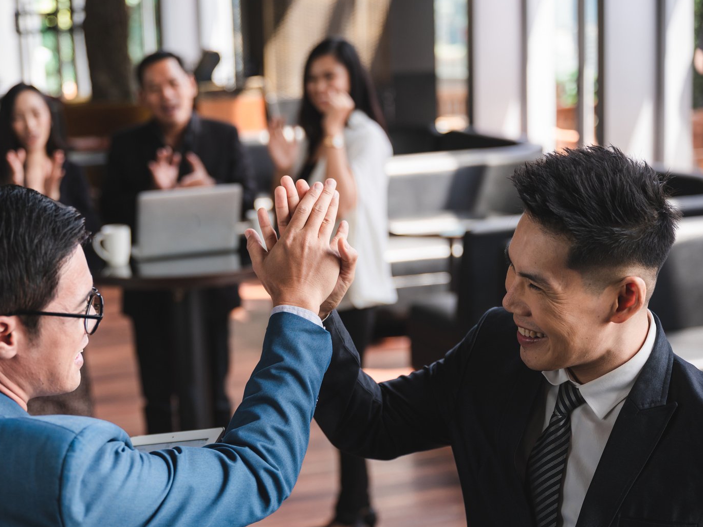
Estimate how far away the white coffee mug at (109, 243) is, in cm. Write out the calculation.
Endpoints: (113, 224), (113, 267)
Physical span ≈ 12.6 cm
Span in the image = 267 - 224 = 43 px
Focal length ≈ 970 px
Distance from the camera = focal length × physical span / span in the image = 970 × 12.6 / 43 = 284.2 cm
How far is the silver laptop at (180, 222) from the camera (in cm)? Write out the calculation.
Endpoints: (136, 224), (240, 215)
Physical span ≈ 31.4 cm
Span in the image = √((240 - 136)² + (224 - 215)²) = 104 px
Distance from the camera = focal length × physical span / span in the image = 970 × 31.4 / 104 = 292.9 cm
